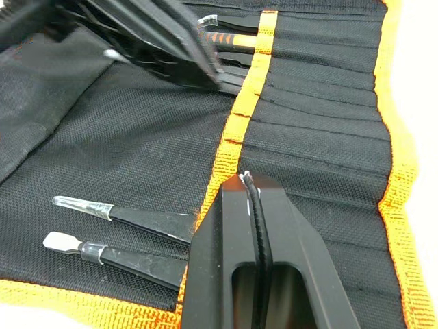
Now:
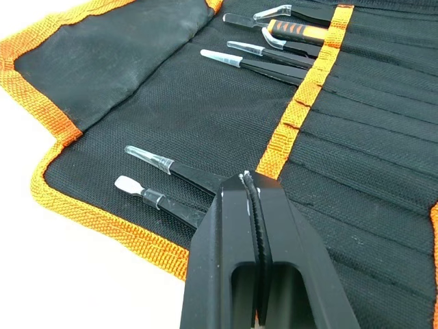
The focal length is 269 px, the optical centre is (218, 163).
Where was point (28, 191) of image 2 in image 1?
out of view
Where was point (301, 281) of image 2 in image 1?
on the gripper
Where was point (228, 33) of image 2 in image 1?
hidden
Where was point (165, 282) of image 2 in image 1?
out of view
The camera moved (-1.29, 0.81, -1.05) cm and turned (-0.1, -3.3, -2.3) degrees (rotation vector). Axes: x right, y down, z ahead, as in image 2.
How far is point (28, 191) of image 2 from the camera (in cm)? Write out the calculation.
In image 1: out of view, so can't triangulate
Depth ≈ 11.4 cm
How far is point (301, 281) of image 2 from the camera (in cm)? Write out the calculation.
In image 1: it moves with the camera, so can't triangulate
Depth ≈ 5.5 cm
